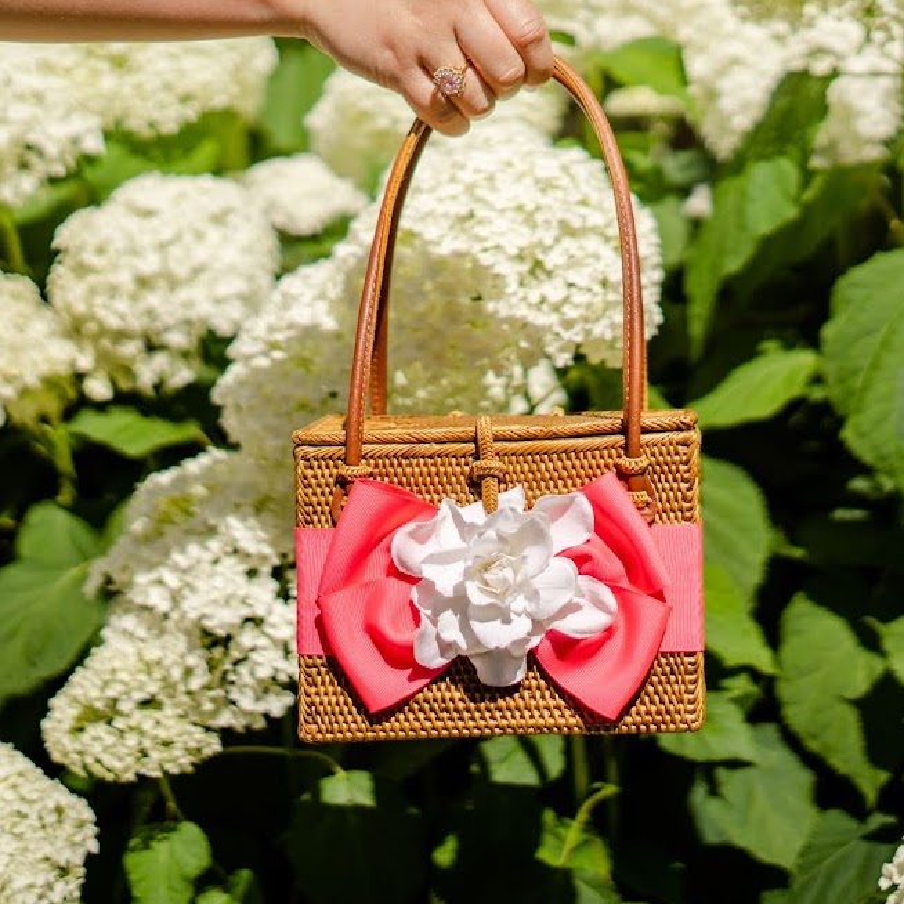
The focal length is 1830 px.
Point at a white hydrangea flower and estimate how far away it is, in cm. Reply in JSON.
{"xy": [184, 624], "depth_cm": 102.1}
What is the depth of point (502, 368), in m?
1.043
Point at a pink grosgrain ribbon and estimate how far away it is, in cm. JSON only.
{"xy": [389, 618], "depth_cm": 84.0}
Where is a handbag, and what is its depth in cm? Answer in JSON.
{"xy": [498, 546], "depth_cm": 82.2}
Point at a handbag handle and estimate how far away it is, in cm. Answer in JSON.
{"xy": [382, 282], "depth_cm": 91.4}
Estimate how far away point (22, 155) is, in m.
1.178
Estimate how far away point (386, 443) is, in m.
0.852
